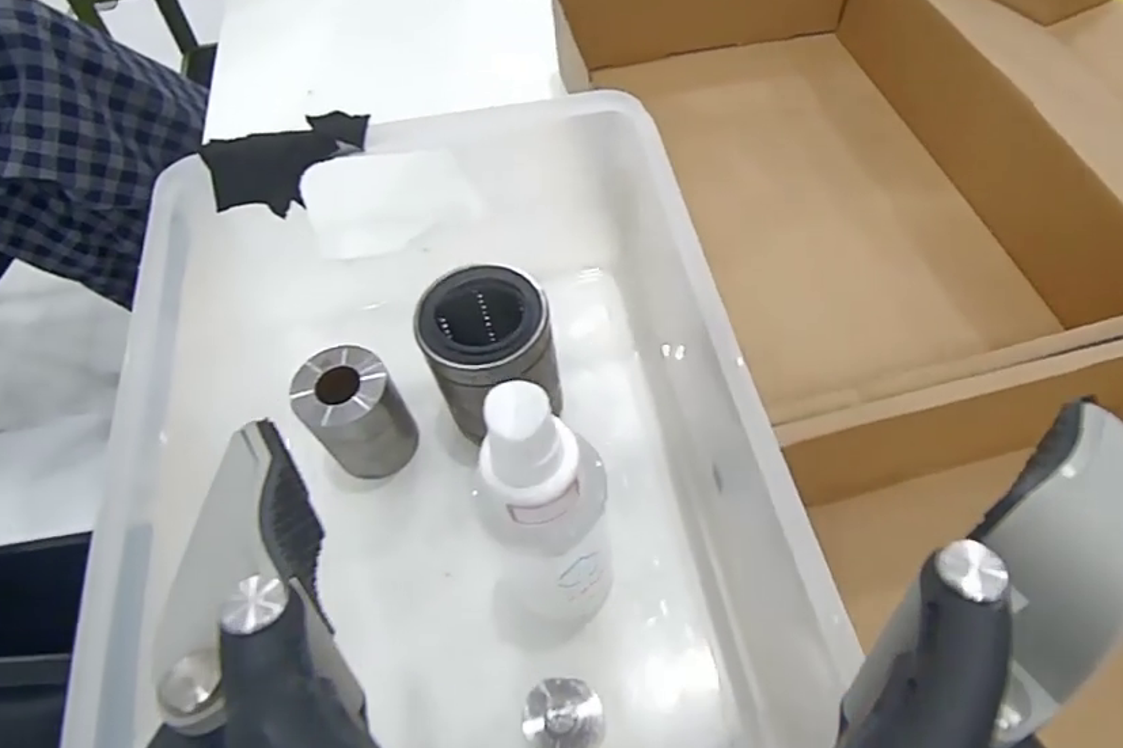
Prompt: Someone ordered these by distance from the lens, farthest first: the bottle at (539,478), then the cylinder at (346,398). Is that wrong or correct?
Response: wrong

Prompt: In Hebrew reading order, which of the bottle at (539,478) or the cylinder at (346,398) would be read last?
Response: the cylinder

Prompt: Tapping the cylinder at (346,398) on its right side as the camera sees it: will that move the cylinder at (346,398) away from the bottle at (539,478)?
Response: yes

